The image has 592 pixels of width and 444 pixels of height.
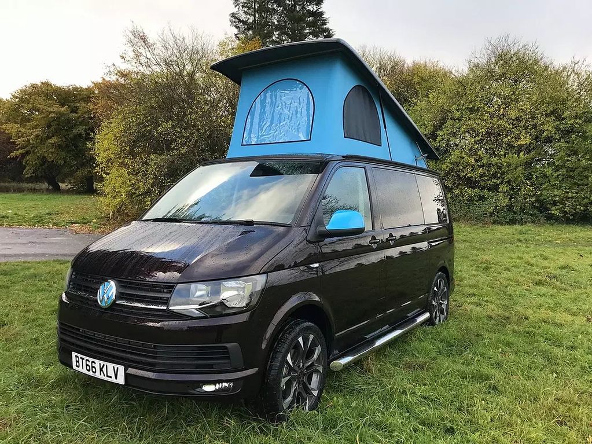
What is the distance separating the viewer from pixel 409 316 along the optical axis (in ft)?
15.7

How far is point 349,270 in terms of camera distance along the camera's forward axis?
3580mm

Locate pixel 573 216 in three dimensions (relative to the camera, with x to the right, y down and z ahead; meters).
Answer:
(9.80, -0.18, 15.62)

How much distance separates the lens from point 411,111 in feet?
62.3

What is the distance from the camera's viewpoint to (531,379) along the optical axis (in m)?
3.83

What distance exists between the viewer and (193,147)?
523 inches

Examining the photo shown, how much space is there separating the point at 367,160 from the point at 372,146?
135 inches

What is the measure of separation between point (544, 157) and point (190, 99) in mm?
12160

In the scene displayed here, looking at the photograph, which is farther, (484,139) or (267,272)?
(484,139)

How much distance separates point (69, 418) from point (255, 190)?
6.92ft

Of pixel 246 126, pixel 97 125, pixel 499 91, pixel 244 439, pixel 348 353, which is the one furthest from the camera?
pixel 97 125

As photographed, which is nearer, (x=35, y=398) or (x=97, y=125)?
(x=35, y=398)

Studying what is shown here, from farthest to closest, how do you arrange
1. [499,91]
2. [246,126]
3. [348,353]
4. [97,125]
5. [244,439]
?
[97,125], [499,91], [246,126], [348,353], [244,439]

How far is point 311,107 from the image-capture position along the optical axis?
6746 mm

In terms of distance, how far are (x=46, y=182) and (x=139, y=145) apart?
2944cm

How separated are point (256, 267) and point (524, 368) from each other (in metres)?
2.88

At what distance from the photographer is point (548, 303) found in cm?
646

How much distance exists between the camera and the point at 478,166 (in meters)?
16.1

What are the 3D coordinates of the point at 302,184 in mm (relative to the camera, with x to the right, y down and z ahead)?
(56, -304, 3576)

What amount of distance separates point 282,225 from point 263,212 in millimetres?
301

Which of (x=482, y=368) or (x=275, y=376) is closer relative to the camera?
(x=275, y=376)

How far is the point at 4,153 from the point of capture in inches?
1503

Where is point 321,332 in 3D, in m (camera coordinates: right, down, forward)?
(0.19, 0.82, 3.29)
